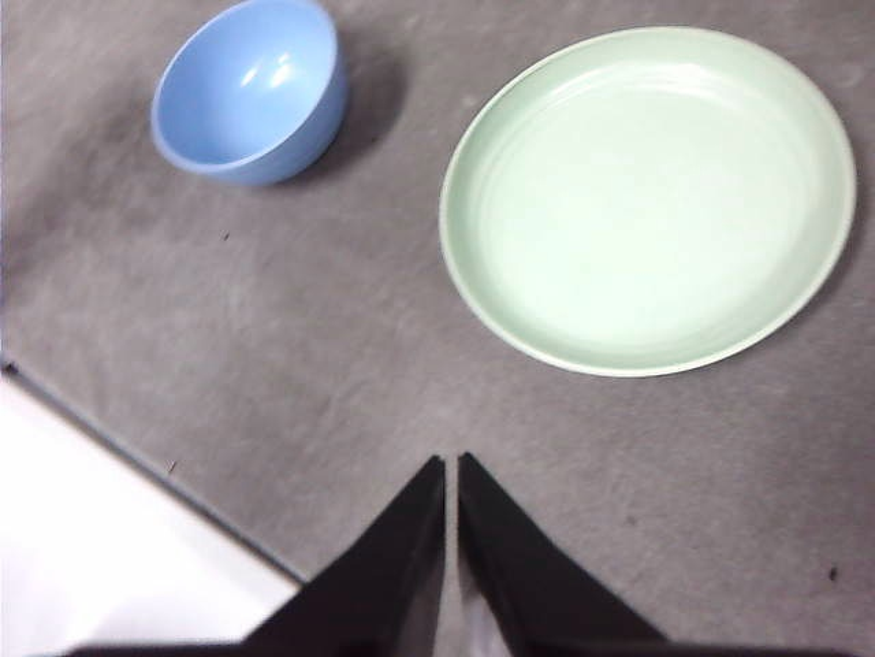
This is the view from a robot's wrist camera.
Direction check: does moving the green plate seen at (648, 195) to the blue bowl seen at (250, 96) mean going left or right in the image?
left
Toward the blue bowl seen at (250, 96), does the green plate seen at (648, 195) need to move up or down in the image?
up
